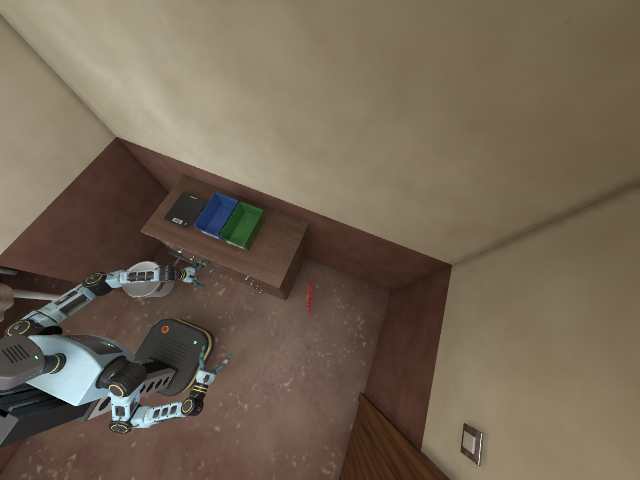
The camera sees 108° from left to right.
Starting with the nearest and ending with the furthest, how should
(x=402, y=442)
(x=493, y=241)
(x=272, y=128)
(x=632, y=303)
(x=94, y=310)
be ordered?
(x=632, y=303), (x=272, y=128), (x=493, y=241), (x=402, y=442), (x=94, y=310)

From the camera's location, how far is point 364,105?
2.177 ft

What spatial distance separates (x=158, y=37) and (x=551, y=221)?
1395mm

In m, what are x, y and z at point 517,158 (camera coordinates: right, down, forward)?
(0.541, -0.223, 0.635)

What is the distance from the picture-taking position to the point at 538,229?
817 mm

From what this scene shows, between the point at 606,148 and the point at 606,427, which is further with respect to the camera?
the point at 606,148

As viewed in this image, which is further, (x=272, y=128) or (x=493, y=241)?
(x=493, y=241)

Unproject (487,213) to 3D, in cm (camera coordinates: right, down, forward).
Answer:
(61.7, -9.8, 85.4)

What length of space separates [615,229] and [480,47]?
57.2 cm

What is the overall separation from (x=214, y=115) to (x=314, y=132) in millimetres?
438

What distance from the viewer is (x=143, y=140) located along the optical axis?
1.343 meters

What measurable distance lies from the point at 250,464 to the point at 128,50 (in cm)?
240.1

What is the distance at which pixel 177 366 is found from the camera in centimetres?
161.2

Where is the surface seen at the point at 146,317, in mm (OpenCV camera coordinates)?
(-1444, 645, 1931)

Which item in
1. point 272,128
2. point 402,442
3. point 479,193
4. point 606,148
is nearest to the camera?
point 606,148

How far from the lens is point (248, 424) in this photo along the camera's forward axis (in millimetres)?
1722

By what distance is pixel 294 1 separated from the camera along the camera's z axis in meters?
0.512

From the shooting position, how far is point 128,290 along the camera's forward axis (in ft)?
5.824

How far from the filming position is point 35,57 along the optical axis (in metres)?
0.998

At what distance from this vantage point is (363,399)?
1.714 meters

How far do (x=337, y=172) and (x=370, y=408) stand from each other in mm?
1529

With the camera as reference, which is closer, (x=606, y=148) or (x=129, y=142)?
(x=606, y=148)

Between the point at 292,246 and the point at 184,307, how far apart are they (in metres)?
1.262
